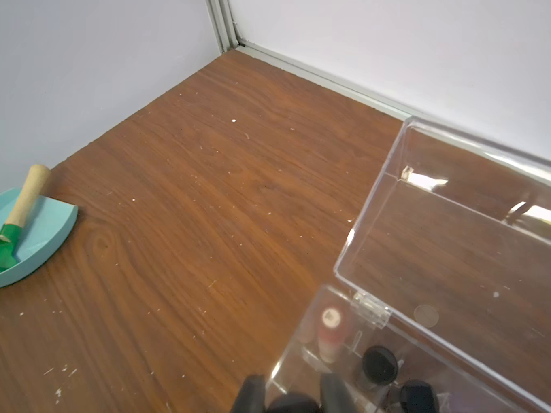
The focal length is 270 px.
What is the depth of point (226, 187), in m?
0.366
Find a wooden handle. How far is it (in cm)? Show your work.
Pixel: (39, 173)
Edge pixels: (13, 224), (42, 165)
Size in pixels = sqrt((42 - 13)**2 + (224 - 165)**2) = 66 px
Physical size ~ 8.9 cm
Depth = focal length * physical size / size in pixels = 270 * 8.9 / 66 = 36.4 cm
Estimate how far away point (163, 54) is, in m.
0.488
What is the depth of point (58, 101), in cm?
40.9
